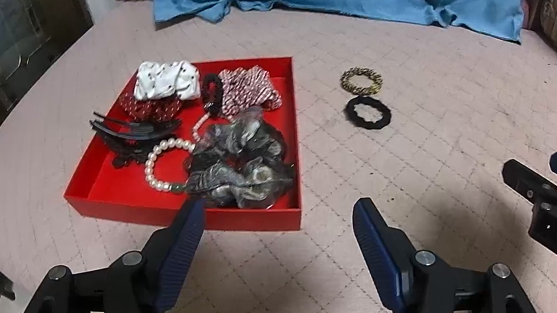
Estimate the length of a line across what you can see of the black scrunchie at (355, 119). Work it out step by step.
Real span ≈ 5.7 cm
Edge pixels: (346, 105), (390, 120)
Apparent span = sqrt((390 - 346)^2 + (120 - 105)^2) = 46 px
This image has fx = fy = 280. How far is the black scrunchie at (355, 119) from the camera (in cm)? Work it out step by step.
Depth = focal length * real span / apparent span = 280 * 5.7 / 46 = 34.7 cm
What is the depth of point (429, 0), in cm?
54.4
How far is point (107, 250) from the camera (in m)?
0.209
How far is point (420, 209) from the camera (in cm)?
22.8
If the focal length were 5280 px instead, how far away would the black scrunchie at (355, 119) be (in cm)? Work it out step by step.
Depth = focal length * real span / apparent span = 5280 * 5.7 / 46 = 654.3 cm
